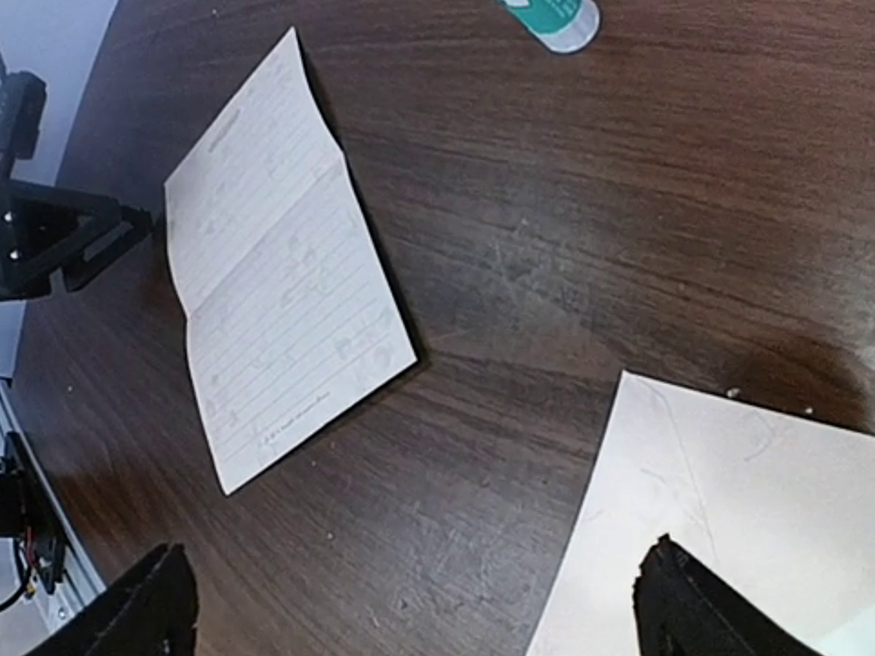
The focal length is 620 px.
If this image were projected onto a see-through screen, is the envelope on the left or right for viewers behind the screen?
Left

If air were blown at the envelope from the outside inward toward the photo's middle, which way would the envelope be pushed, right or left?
Left

